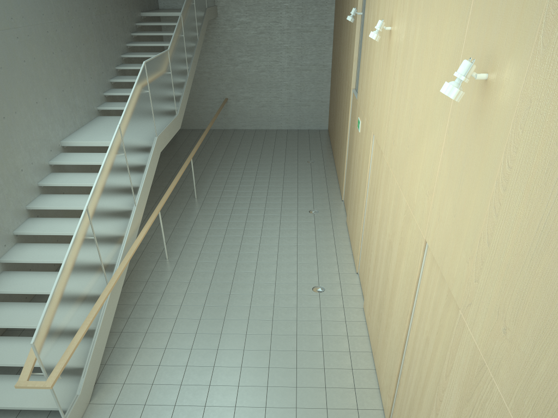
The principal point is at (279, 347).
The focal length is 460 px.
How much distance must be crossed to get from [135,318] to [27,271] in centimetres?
145

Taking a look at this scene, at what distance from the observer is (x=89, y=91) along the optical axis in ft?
27.3

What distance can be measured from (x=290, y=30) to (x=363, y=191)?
885 centimetres

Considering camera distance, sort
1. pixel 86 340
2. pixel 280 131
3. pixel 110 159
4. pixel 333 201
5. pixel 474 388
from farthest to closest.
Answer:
pixel 280 131 > pixel 333 201 > pixel 110 159 > pixel 86 340 > pixel 474 388

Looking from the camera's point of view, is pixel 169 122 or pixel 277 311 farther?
pixel 169 122

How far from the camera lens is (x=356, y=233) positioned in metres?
7.20

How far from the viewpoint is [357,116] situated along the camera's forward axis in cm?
731

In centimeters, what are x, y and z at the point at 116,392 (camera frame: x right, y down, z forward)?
(-178, 50, 509)

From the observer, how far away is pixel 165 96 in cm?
774

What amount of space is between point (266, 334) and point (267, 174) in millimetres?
6261

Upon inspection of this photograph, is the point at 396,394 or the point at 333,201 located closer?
the point at 396,394

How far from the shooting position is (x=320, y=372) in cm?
534

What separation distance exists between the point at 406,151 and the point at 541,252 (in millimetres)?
2622

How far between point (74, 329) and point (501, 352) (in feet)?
13.0

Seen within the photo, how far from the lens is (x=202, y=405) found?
4.93 meters

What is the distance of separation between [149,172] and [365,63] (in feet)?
11.4

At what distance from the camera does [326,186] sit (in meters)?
10.2

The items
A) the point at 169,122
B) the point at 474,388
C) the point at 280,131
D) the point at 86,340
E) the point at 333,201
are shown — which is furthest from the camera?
the point at 280,131

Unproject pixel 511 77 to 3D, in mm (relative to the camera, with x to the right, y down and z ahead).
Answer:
(1046, -1219, 2084)

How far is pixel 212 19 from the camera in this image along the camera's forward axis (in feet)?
41.1

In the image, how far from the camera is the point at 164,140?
25.0 feet

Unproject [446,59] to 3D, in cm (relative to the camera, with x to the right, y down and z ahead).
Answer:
(108, -187, 299)

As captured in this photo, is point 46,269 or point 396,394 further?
point 46,269
